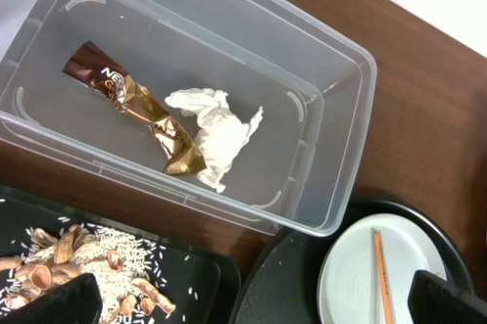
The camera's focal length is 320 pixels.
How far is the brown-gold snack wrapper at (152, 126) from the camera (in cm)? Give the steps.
Actual span ~ 14.5 cm
Opposite edges: (76, 51), (197, 171)
Span in pixels = sqrt((197 - 76)**2 + (171 - 51)**2) = 170 px
Depth = focal length * actual span / span in pixels = 320 * 14.5 / 170 = 27.3 cm
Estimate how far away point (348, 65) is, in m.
0.324
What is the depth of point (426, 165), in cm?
45.5
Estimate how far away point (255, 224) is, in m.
0.349
